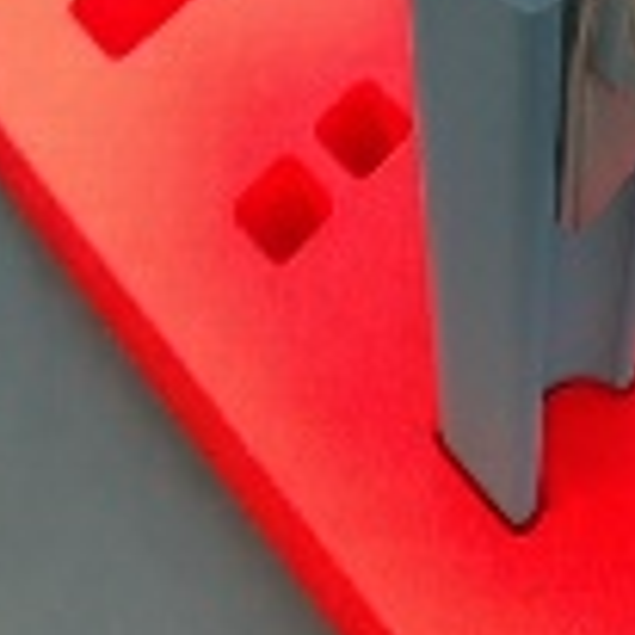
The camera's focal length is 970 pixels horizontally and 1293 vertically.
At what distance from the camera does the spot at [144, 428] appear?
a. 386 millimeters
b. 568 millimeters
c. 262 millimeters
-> c.
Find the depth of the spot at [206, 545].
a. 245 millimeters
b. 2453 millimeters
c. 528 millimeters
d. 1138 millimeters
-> a.
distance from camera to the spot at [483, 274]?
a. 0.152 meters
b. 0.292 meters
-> a.
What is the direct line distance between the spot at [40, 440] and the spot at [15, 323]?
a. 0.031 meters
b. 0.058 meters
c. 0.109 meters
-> a.
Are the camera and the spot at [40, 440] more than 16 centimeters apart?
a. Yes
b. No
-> a.
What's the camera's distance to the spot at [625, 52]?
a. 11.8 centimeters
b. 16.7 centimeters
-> a.
